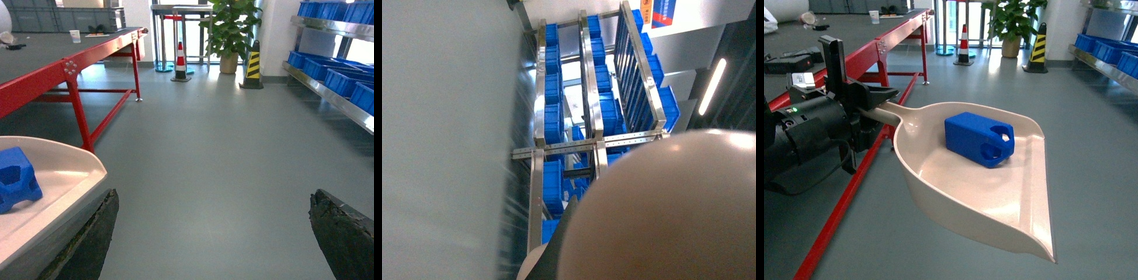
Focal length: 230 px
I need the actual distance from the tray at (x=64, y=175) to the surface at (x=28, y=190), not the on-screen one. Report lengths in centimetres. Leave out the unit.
5.3
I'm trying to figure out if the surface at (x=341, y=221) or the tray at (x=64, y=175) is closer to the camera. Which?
surface at (x=341, y=221)
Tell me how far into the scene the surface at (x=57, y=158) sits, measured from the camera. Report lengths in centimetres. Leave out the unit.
30.9
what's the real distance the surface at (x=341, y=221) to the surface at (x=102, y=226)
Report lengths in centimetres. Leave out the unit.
8.3
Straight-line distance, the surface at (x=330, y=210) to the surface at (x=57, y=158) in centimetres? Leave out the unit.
32.0
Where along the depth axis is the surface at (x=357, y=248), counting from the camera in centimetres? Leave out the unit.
7.2
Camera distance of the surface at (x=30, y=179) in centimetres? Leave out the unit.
25.5
